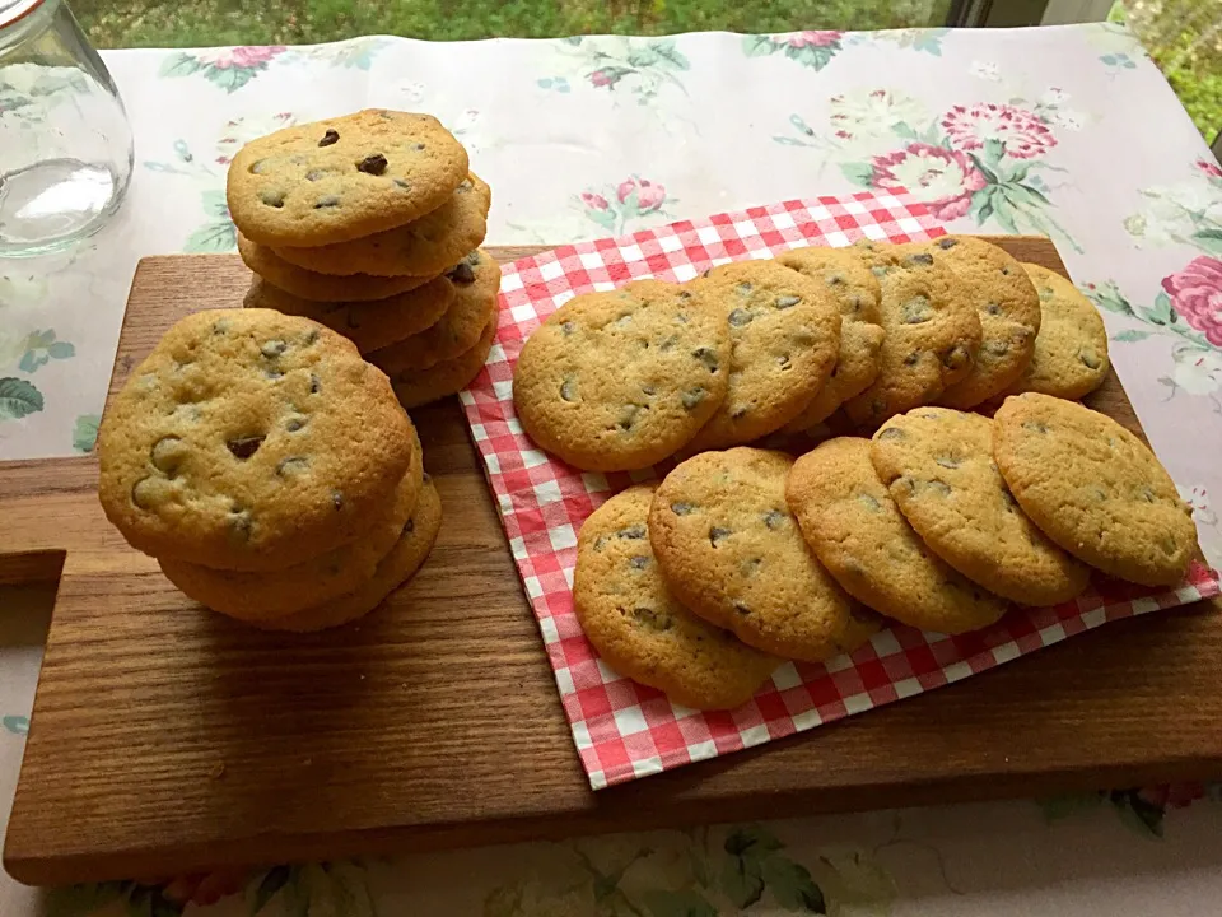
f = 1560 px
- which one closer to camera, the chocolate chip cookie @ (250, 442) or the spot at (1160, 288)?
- The chocolate chip cookie @ (250, 442)
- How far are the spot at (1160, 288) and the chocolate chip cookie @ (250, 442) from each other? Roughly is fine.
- 0.34 m
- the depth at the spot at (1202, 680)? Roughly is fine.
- 0.43 m
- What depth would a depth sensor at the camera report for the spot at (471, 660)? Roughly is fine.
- 0.42 m
